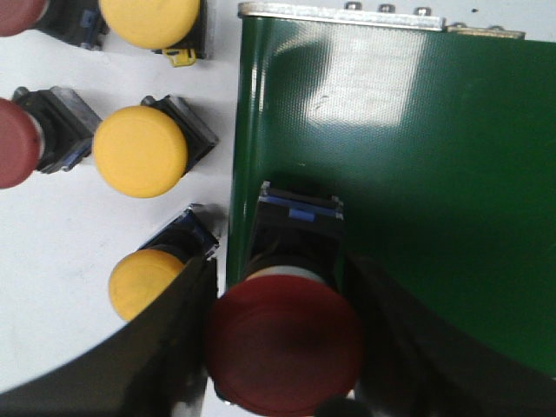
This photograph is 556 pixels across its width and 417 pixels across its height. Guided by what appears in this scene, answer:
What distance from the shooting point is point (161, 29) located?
0.550 ft

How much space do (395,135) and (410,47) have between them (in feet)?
0.11

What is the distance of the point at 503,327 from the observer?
0.641 feet

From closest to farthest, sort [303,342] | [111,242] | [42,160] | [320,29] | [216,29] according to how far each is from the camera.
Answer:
[303,342] < [320,29] < [42,160] < [216,29] < [111,242]

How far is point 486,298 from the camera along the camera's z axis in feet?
0.63

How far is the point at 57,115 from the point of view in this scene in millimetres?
211

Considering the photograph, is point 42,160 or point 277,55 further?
point 42,160

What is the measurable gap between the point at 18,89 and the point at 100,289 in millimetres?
130

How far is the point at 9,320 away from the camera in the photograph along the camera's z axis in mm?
279

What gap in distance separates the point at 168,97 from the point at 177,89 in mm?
17

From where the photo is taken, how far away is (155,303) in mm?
88

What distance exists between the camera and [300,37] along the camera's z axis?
0.17 meters

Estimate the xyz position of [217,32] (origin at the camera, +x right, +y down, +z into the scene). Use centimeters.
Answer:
(-3.3, -8.7, 23.6)

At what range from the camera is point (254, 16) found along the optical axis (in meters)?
0.17

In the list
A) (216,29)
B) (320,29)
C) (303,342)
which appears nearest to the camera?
(303,342)

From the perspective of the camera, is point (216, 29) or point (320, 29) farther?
point (216, 29)

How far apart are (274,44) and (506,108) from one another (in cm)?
9.6

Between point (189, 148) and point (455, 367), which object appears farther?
point (189, 148)

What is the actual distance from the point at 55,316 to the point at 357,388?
0.24m

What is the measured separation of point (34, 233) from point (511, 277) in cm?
26.3

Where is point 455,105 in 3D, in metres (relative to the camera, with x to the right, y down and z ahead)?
(0.071, -0.034, 0.173)

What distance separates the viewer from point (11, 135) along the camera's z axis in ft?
0.57

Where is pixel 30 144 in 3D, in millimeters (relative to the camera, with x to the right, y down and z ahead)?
(-102, -19, 177)
